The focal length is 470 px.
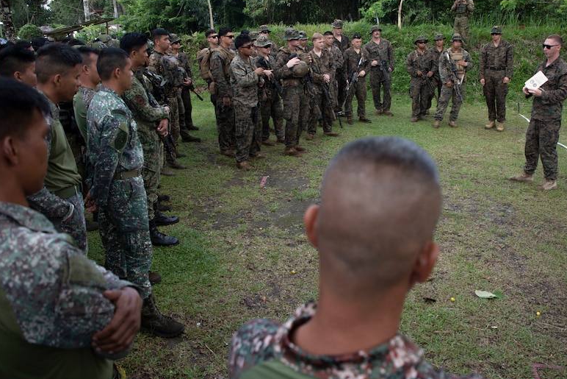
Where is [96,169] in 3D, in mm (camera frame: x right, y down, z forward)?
(-1239, -137, 3226)

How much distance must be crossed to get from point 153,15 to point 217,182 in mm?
14587

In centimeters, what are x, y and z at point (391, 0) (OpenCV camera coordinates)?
(371, -646, 1557)

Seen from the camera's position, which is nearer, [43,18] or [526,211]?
[526,211]

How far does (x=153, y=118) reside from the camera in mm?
4625

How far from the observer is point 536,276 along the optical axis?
4.24 meters

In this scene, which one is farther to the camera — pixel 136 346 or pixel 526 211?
pixel 526 211

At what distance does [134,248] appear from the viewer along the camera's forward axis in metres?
3.41

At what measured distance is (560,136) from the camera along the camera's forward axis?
912 centimetres

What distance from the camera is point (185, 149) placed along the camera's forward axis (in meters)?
8.90

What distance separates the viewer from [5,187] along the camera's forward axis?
153 cm

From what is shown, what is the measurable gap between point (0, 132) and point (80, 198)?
185cm

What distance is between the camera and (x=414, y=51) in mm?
10946

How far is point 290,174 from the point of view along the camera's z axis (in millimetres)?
7389

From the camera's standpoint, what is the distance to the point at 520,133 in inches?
374

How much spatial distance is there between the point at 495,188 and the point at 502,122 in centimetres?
393

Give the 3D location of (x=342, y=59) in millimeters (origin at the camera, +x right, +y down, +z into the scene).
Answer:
(1382, -3010, 10741)

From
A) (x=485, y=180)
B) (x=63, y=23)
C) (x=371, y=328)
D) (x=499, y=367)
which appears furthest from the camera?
(x=63, y=23)

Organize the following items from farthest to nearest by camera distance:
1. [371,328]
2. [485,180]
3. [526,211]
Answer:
[485,180] → [526,211] → [371,328]

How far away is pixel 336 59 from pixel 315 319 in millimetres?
9937

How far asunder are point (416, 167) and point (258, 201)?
17.3ft

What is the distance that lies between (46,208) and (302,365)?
201 centimetres

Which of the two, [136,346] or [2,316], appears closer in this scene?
[2,316]
